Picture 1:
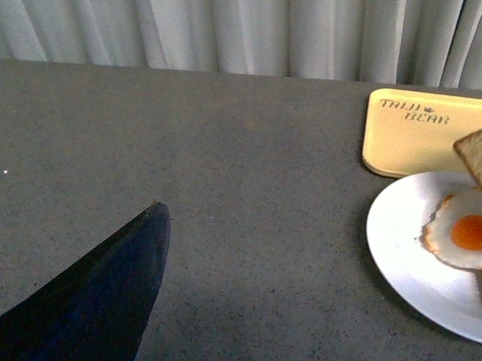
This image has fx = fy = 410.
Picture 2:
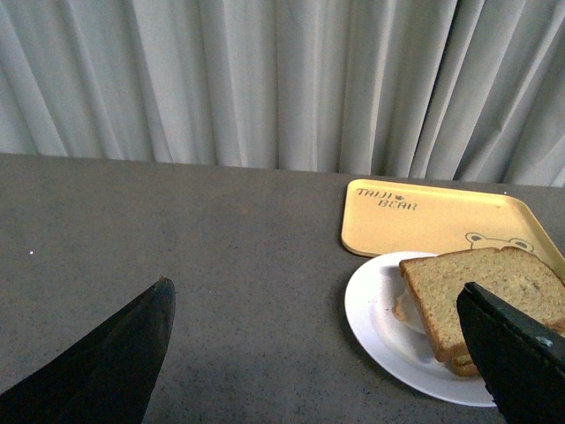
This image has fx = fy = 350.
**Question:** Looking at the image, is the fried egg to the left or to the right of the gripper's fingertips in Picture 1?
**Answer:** Right

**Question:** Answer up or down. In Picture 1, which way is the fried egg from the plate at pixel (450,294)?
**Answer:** Up

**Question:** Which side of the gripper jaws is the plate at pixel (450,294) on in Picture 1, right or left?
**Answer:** Right

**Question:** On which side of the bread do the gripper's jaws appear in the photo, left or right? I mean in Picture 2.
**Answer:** Left

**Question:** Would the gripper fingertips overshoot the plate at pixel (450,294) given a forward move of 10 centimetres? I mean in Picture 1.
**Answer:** No

